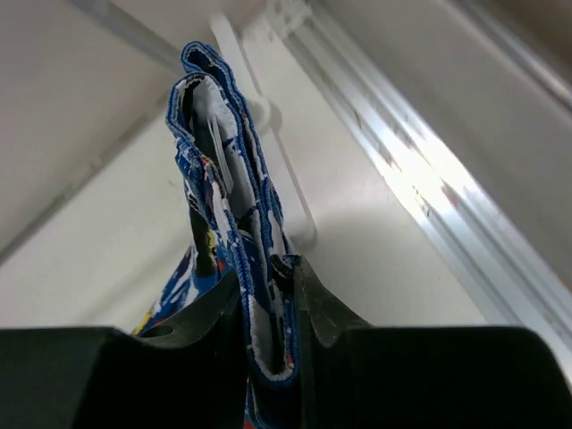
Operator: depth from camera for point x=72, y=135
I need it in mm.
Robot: 574 millimeters.
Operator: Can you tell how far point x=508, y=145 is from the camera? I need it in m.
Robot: 0.28 meters.
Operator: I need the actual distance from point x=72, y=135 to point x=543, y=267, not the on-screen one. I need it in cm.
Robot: 67 centimeters.
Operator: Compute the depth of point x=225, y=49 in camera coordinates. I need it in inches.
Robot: 20 inches.
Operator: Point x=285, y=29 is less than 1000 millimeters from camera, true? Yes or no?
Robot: Yes.
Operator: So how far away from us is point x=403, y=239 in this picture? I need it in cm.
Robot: 39 centimeters.
